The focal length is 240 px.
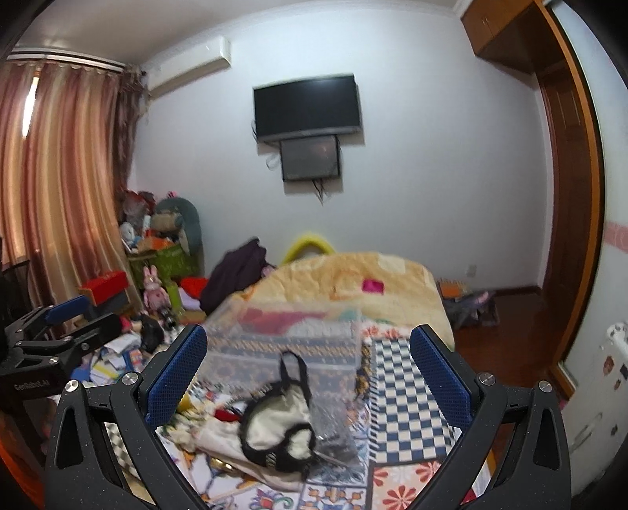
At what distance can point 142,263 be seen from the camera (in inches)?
59.85

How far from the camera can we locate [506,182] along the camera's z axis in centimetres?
133.2

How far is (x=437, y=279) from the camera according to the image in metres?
1.676

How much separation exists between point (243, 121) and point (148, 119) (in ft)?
3.538

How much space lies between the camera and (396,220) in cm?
160.7

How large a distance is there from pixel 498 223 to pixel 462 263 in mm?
453

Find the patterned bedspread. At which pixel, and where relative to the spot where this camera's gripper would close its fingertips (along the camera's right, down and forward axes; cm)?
(408, 396), offset (14.1, 15.4, 15.0)

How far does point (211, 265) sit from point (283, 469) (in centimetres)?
196.6

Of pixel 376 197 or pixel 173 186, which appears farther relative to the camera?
pixel 173 186

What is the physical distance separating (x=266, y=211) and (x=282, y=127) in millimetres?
626

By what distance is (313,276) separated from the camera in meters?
0.960

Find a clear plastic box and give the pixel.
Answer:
[283, 337]

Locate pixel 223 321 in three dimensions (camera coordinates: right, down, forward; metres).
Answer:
(-0.155, 0.114, 0.424)

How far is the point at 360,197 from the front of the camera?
1.603m

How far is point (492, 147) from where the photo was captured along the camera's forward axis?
1.280 meters

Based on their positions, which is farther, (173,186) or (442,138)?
(173,186)

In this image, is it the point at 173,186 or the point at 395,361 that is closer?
the point at 395,361

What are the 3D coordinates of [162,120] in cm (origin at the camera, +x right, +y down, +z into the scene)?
(-131.1, -127.1, 163.9)

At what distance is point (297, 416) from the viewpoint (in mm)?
256
